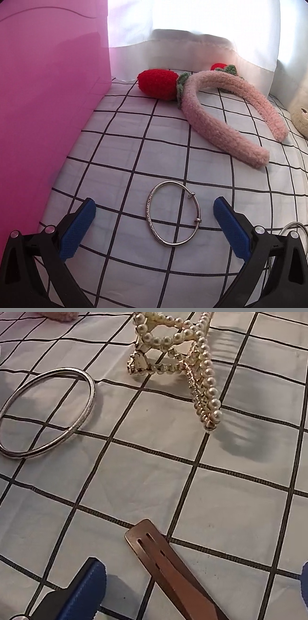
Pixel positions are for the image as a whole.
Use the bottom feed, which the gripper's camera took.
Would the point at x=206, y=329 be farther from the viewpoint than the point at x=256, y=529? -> Yes.
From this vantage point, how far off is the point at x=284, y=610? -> 9.8 cm.
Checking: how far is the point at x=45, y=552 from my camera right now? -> 12.6 cm.
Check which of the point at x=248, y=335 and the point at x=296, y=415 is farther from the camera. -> The point at x=248, y=335.
